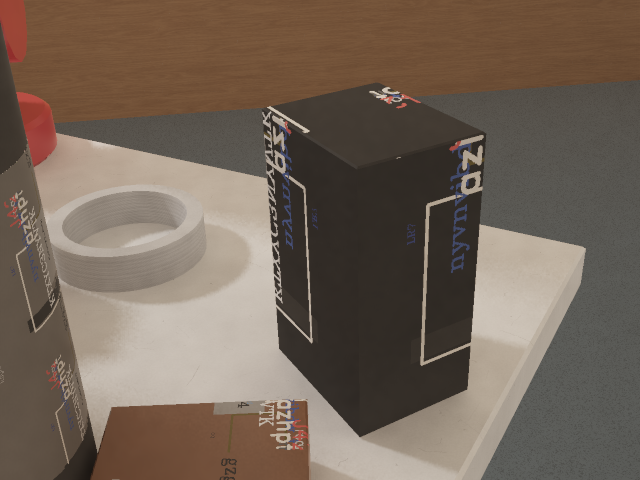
> What distance separates the roll of tape from the camera? No need to be exact.
about 46 centimetres
> The box located at x=374, y=248 length? No need to be exact.
about 15 centimetres
> Let me know the depth of the box located at x=374, y=248. No need to be exact.
about 31 centimetres
